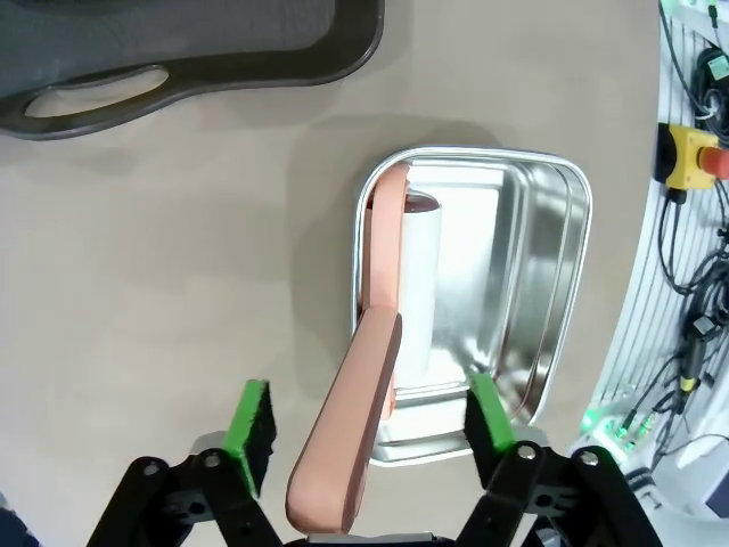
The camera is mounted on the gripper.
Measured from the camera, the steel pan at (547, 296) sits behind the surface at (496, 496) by 155 mm.
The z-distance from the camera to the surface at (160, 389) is 247 mm.
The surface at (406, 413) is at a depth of 273 mm.
